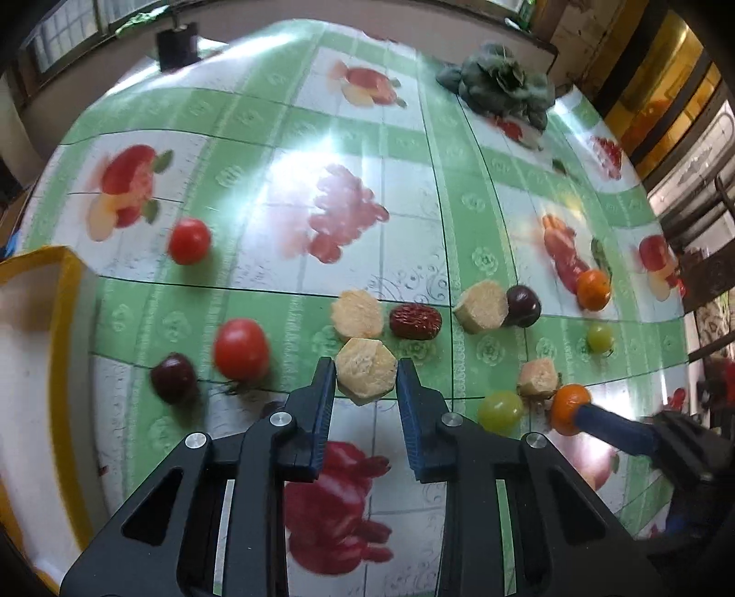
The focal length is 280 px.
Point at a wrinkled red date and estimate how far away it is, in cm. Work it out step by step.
Location: (412, 322)
Edges: (389, 319), (441, 323)
Span in pixels = sqrt((441 - 389)^2 + (323 - 319)^2) = 52 px
Actual span ≈ 3.0 cm
Depth = focal length * actual span / span in pixels = 280 * 3.0 / 52 = 16.2 cm
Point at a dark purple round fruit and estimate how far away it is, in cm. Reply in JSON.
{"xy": [174, 376], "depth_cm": 12.0}
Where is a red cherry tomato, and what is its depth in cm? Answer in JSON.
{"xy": [241, 351], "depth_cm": 12.7}
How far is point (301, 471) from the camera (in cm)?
6.7
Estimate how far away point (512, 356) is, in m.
0.170
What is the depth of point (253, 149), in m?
0.205
